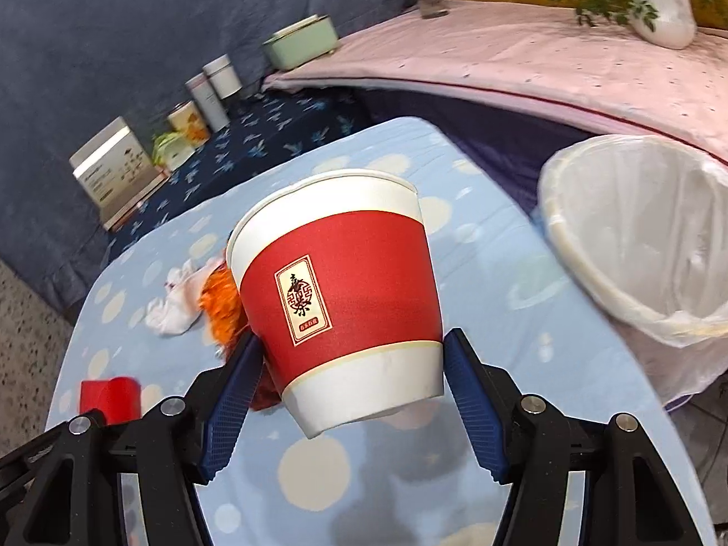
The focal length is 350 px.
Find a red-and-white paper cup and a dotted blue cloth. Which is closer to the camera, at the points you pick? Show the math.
Red-and-white paper cup: at (330, 263), depth ≈ 10.9 cm
Dotted blue cloth: at (386, 509), depth ≈ 16.0 cm
Depths: 10.9 < 16.0
Answer: red-and-white paper cup
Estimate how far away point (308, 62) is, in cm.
86.9
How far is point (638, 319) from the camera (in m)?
0.16
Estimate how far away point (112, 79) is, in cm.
70.3
